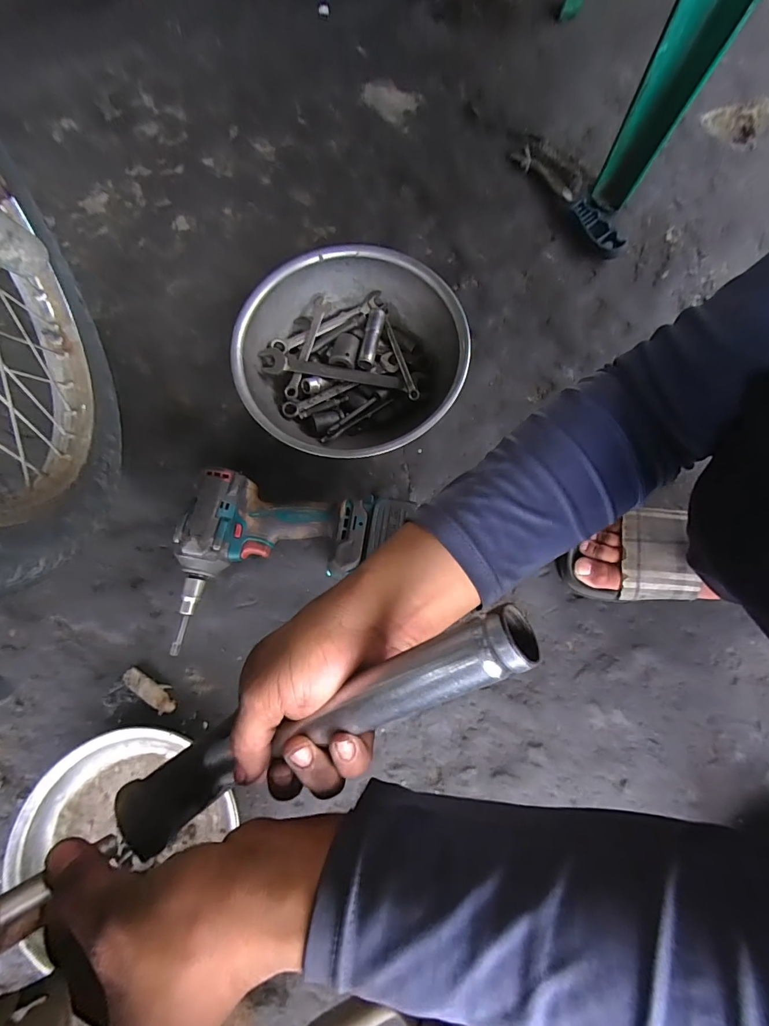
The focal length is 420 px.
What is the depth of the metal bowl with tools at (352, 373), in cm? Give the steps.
Endpoints: (229, 352), (471, 352)
Real size ≈ 29.8 cm
Size in pixels = 471 - 229 = 242 px
Depth = focal length · real size / size in pixels = 420 · 29.8 / 242 = 51.7 cm
